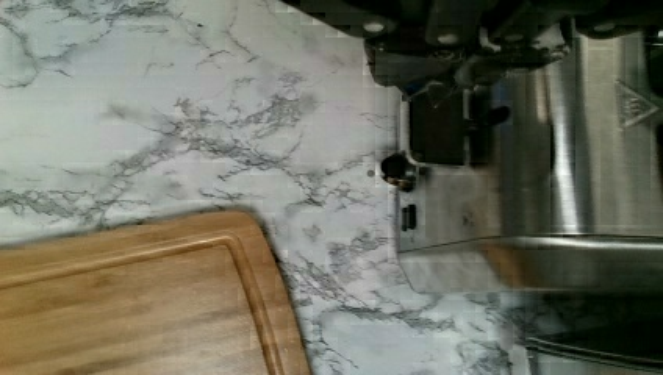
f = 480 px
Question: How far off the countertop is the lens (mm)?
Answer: about 356mm

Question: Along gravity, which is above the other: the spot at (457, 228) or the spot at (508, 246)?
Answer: the spot at (508, 246)

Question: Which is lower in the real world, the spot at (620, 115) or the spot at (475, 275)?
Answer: the spot at (475, 275)

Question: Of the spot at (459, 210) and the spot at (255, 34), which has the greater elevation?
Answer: the spot at (459, 210)

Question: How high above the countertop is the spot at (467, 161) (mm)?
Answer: about 147mm

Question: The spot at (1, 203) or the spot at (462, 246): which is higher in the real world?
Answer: the spot at (462, 246)

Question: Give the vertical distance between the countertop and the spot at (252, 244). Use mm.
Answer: about 18mm

